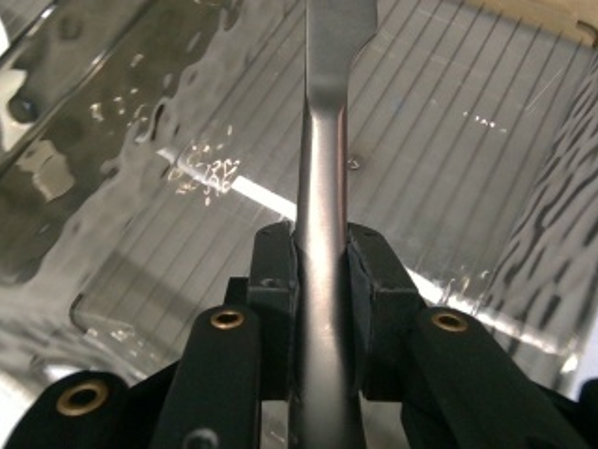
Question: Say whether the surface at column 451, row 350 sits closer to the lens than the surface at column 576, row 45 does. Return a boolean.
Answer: True

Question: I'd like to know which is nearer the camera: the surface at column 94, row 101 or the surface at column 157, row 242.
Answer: The surface at column 94, row 101.

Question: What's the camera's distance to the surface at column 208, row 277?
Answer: 17.9cm.

